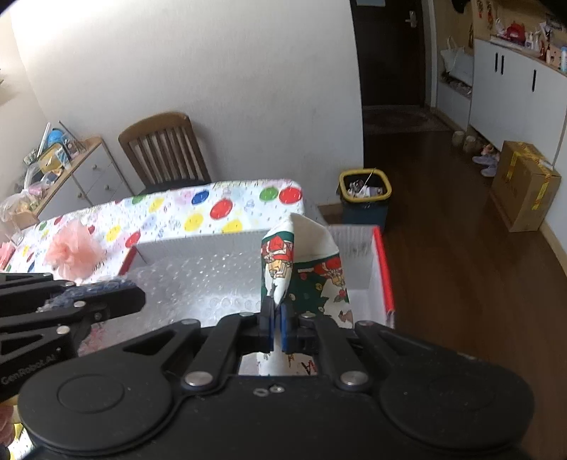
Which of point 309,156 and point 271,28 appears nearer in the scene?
point 271,28

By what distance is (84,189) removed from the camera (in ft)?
3.072

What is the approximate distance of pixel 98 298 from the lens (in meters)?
0.124

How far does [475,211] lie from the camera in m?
1.208

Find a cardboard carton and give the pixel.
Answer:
[525,188]

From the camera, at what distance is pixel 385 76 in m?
2.031

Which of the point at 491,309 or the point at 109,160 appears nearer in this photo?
the point at 491,309

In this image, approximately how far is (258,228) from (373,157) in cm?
159.6

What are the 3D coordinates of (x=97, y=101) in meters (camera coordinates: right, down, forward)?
(-0.861, -0.668, 0.901)

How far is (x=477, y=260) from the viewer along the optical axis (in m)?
1.010

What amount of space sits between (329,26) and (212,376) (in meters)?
1.088

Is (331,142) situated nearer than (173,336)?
No

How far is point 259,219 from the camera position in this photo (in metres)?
0.411

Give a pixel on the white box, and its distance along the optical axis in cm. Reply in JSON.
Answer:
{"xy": [227, 244], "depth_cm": 26.1}

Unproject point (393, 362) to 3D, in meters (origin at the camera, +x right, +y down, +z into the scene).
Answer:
(0.034, 0.035, 0.067)

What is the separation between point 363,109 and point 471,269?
6.254 ft

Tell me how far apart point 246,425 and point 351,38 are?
43.91 inches

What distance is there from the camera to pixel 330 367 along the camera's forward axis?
2.63 inches

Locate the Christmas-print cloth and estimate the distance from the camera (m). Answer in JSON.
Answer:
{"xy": [284, 269], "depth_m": 0.141}

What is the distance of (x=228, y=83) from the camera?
916 millimetres
